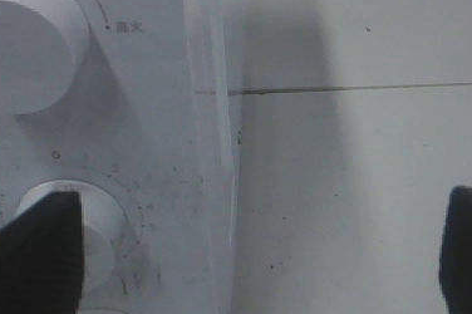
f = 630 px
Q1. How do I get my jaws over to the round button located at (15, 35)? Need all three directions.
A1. 2.5 in to the left, 0.8 in up, 2.3 in forward

